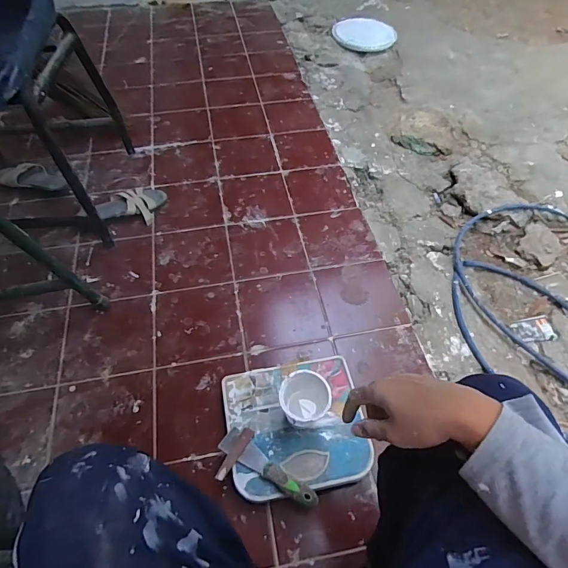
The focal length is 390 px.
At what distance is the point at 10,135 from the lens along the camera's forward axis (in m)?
1.30

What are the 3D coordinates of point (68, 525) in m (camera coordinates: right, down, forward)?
(-0.165, 0.185, 0.301)

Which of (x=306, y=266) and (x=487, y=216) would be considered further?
(x=487, y=216)

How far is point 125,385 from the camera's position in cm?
85.4

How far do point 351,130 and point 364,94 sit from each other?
323mm

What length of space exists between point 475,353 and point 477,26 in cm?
213.8

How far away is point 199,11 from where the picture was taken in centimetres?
203.6

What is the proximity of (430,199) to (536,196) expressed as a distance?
35.0 cm

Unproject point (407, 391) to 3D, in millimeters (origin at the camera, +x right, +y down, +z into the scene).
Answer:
(120, 104, 381)

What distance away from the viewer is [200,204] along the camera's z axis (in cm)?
118.7

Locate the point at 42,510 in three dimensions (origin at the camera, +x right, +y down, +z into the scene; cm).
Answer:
(-19.2, 18.0, 31.3)

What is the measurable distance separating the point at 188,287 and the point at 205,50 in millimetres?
1324

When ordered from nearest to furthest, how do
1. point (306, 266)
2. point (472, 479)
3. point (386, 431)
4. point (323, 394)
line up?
point (472, 479)
point (386, 431)
point (323, 394)
point (306, 266)

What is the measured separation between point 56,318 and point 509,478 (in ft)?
3.21

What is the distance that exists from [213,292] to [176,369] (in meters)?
0.22

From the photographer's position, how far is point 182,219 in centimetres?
115.0

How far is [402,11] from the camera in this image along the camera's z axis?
218.9 cm

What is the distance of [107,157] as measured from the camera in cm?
133.3

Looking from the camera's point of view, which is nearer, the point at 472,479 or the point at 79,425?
the point at 472,479

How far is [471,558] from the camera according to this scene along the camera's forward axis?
1.110ft

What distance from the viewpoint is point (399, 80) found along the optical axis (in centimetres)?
171.6

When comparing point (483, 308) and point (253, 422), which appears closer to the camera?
point (253, 422)

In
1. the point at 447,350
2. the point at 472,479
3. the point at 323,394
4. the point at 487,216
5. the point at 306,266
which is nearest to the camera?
the point at 472,479
